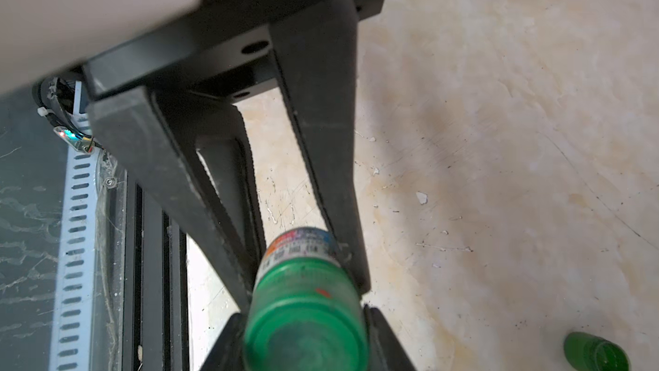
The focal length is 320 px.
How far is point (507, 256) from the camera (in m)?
0.326
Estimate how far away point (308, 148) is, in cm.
8.1
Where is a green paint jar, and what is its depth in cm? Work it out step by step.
Pixel: (304, 337)
Edges: (248, 317), (362, 317)
Size in the image = 362 - 248 = 114 px
True size: about 2.9 cm
Distance = focal length * true size / size in the image = 320 * 2.9 / 114 = 8.1 cm
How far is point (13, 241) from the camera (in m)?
0.339
